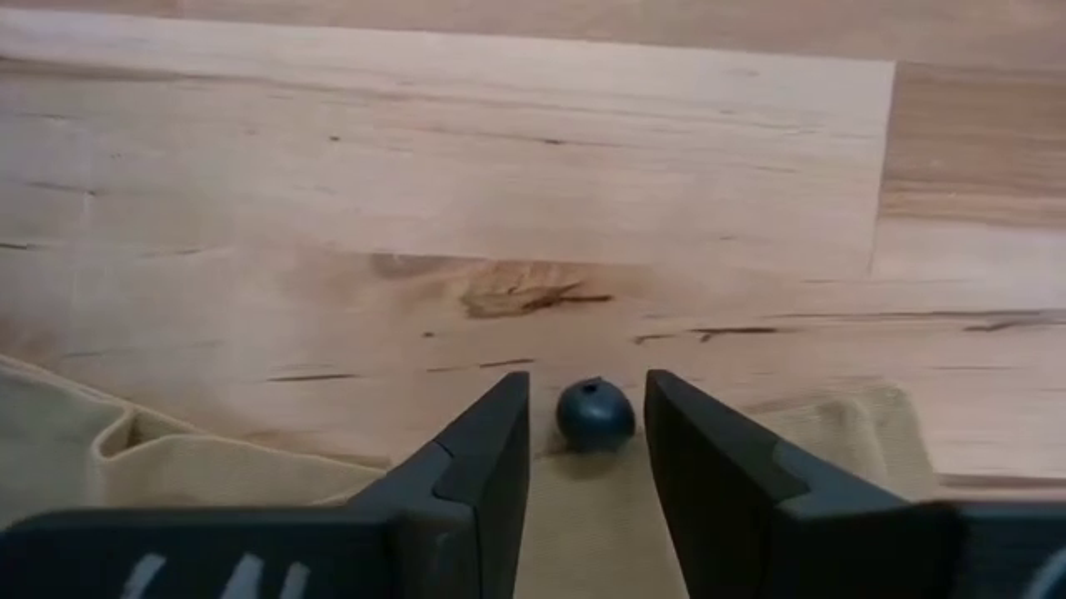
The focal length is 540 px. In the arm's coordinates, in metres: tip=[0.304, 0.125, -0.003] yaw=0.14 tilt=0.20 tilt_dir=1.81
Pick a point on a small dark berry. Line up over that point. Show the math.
Small dark berry: at (593, 415)
Spot straight below the gripper: (596, 392)
Gap right in the picture ≈ -0.001 m
Gap up in the picture ≈ -0.003 m
Picture right, in the arm's axes = (cos(yaw), sin(yaw)) = (cos(0.14), sin(0.14)) = (0.990, 0.140)
Picture up, in the arm's axes = (-sin(yaw), cos(yaw)) = (-0.140, 0.990)
Move = gap right × picture right + gap up × picture up = -0.001 × (0.990, 0.140) + (-0.003) × (-0.140, 0.990) = (-0.001, -0.003) m
Target = tip + move = (0.304, 0.125) + (-0.001, -0.003) = (0.303, 0.122) m
Length of the move = √((-0.001)² + (-0.003)²) = 0.003 m
Already lined up (within 0.02 m)? 0.003 < 0.02, so yes
